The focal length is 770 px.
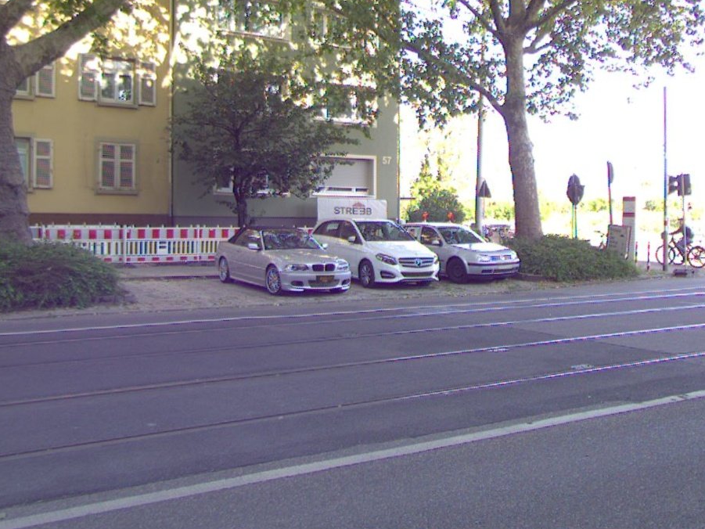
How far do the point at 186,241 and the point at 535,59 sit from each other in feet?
43.8

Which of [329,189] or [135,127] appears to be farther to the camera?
[329,189]

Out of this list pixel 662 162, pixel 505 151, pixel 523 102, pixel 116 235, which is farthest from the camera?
pixel 523 102

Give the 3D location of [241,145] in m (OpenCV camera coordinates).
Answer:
(-3.85, -3.98, 26.61)

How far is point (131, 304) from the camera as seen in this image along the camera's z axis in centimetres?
1356

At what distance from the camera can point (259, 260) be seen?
649 inches

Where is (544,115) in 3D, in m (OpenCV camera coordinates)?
(6.58, -4.91, 26.08)

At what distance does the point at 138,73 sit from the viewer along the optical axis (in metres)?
27.1

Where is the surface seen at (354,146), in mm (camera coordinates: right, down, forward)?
(110, -4676, 31595)

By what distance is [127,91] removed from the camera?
27137mm

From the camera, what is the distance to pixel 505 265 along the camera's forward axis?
1927 centimetres

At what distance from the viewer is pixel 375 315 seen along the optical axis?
36.0 ft

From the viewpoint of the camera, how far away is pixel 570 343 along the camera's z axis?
8.61 metres

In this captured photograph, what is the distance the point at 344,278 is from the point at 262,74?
42.7ft

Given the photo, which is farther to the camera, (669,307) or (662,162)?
(662,162)

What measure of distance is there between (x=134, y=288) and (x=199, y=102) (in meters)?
11.0

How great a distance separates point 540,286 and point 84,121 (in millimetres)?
17035

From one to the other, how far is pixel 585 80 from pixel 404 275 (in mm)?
12567

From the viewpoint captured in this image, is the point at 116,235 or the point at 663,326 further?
the point at 116,235

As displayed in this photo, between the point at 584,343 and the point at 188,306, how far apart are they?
23.1 feet

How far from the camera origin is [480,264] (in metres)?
19.0

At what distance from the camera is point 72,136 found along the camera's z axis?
85.8ft

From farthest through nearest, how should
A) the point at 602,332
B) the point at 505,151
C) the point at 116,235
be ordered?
the point at 505,151 → the point at 116,235 → the point at 602,332
